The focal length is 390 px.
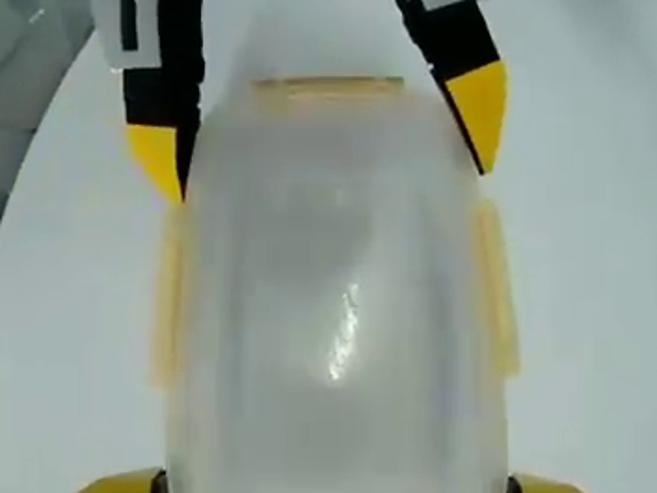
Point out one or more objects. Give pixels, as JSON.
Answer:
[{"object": "container", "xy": [334, 337]}]

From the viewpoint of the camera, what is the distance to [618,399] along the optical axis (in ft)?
0.551

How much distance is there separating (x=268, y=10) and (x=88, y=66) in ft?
0.552

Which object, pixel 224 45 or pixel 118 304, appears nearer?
pixel 118 304

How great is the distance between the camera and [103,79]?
10.78 inches

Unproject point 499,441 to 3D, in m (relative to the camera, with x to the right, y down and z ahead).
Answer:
(0.085, 0.093, 0.163)

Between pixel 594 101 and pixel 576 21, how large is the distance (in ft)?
0.456

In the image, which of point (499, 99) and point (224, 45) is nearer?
point (499, 99)

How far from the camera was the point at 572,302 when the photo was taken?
0.191 m

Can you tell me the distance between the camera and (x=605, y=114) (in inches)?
9.86

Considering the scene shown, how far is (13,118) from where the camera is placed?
27.9 cm

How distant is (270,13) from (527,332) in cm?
30.6

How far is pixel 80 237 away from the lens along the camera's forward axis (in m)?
0.214

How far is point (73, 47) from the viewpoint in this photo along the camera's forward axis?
1.008 ft

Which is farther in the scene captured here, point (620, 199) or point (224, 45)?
point (224, 45)

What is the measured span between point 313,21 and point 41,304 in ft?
0.935

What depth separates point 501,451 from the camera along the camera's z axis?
0.528 feet

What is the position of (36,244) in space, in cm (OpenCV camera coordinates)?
(-19.7, -0.9, 21.4)
